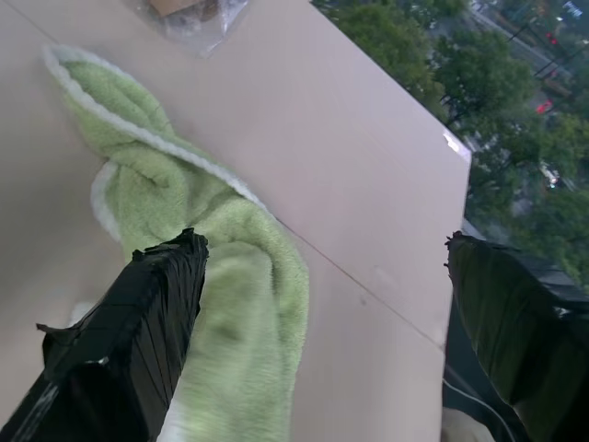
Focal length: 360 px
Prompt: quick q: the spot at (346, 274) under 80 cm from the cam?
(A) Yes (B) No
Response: A

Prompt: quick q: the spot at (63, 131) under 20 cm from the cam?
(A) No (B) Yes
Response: A

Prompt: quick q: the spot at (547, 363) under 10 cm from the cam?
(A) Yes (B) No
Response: A

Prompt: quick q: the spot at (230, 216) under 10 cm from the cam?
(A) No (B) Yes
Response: A

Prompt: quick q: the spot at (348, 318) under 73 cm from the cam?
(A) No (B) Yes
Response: B

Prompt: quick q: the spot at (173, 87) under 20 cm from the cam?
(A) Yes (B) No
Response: B

